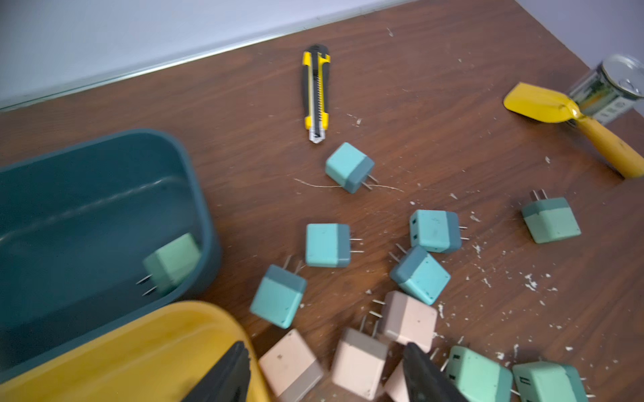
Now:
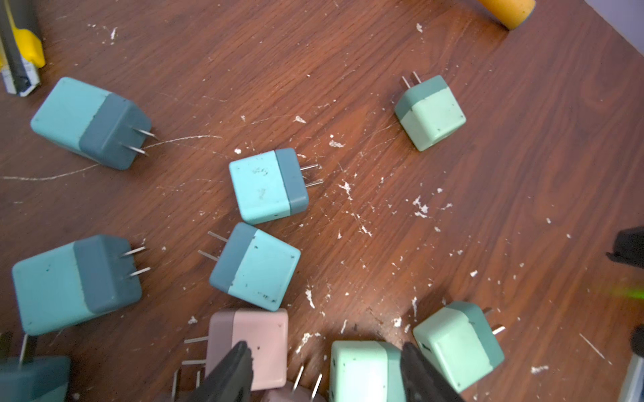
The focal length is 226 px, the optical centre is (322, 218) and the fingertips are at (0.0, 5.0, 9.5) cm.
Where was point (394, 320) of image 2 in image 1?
[498, 353]
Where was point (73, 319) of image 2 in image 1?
[327, 263]
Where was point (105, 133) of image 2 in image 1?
[359, 175]
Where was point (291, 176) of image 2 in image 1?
[453, 229]
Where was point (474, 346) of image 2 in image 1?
[568, 393]
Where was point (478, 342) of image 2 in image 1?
[572, 394]
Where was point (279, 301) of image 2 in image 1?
[434, 300]
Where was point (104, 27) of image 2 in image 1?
[355, 117]
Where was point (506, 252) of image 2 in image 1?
[602, 345]
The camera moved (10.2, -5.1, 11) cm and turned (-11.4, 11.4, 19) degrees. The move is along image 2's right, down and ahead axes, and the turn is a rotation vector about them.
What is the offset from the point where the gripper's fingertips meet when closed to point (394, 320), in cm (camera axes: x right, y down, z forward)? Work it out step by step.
Same point in image 1: (498, 353)
Lens distortion: small
Corrected for the turn = (498, 353) rotated by (11.4, -11.4, -19) degrees = (447, 242)
Parallax in y = 242 - 320 = -78 px
Pixels from centre = 242 - 218 = 24 px
Depth = (focal length × move down - pixels from centre × move ahead) / parallax = (226 × (-5.1) - 24 × 11) / (-78) = (-1152.6 - 264) / (-78) = -1416.6 / (-78) = 18.2 cm
Right of the camera ≈ 5.8 cm
Down from the camera ≈ 7.6 cm
Offset = (right, down, depth) - fingertips = (5.8, 7.6, 18.2) - (0.0, 5.0, 9.5) = (5.8, 2.6, 8.7) cm
Between the fingers? no
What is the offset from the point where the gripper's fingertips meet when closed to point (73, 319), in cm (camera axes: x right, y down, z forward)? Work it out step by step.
Same point in image 1: (327, 263)
Lens distortion: small
Corrected for the turn = (327, 263) rotated by (11.4, -11.4, -19) degrees = (290, 222)
Parallax in x = 290 - 73 = 217 px
Pixels from centre = 290 - 322 = -32 px
Depth = (focal length × move right - pixels from centre × move ahead) / parallax = (226 × 10.2 - (-32) × 11) / 217 = (2305.2 - (-352)) / 217 = 2657.2 / 217 = 12.2 cm
Right of the camera ≈ -13.5 cm
Down from the camera ≈ 5.1 cm
Offset = (right, down, depth) - fingertips = (-13.5, 5.1, 12.2) - (0.0, 5.0, 9.5) = (-13.5, 0.1, 2.7) cm
Between the fingers? no
